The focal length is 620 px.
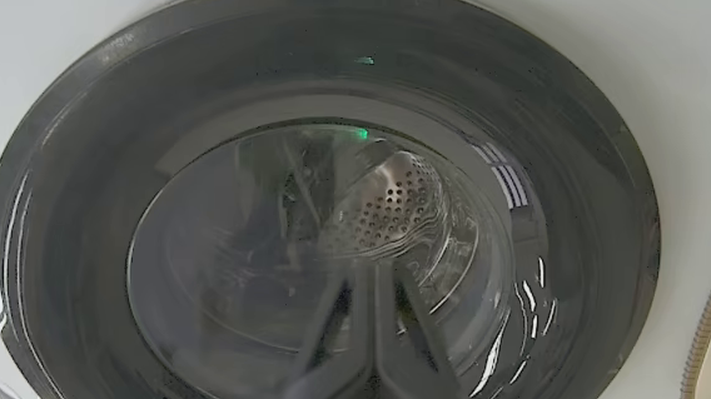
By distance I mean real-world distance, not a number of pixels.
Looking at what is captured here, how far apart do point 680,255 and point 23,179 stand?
451 mm

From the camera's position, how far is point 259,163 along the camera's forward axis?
1.415ft

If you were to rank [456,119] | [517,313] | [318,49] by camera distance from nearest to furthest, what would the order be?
[318,49] → [456,119] → [517,313]

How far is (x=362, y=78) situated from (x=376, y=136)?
98 millimetres

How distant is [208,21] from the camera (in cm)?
30.9

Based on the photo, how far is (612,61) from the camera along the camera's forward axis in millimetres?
382

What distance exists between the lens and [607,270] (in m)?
0.413

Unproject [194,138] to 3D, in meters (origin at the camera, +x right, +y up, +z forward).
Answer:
(-0.098, 0.037, 0.373)

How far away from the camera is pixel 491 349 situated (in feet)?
1.588

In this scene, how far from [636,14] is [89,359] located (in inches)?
17.24

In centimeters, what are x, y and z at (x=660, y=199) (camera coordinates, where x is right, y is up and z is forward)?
(21.5, 0.0, 43.6)

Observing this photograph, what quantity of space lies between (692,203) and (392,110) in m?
0.235

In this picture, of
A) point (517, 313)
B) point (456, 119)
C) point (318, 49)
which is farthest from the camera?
point (517, 313)

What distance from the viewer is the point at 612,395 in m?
0.530

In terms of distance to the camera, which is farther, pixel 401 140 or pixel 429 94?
pixel 401 140

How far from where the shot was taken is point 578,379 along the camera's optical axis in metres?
0.469

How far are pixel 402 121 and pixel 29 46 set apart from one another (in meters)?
0.224

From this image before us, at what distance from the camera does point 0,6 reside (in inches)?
13.37

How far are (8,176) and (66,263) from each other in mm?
76

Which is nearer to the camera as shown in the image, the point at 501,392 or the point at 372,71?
the point at 372,71

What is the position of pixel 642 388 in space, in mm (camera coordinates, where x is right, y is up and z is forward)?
(243, -160, 528)

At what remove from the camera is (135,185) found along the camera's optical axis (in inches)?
15.28

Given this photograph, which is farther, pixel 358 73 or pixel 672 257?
pixel 672 257
